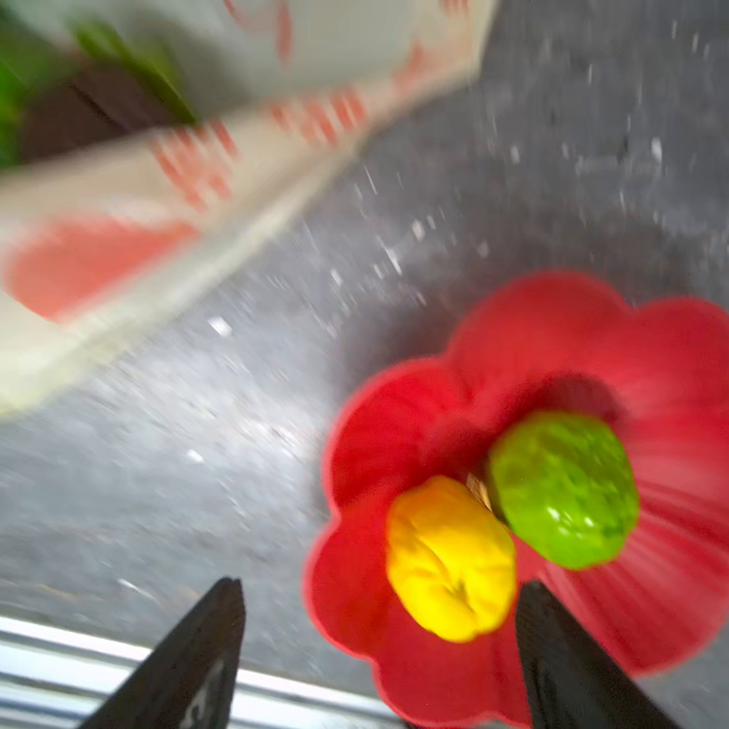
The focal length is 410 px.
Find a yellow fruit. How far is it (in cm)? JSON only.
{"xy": [450, 545], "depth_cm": 19.2}
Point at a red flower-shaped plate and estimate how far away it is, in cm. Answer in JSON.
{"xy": [652, 368], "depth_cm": 22.0}
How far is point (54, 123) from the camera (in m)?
0.146
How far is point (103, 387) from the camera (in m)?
0.214
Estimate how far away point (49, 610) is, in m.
0.246
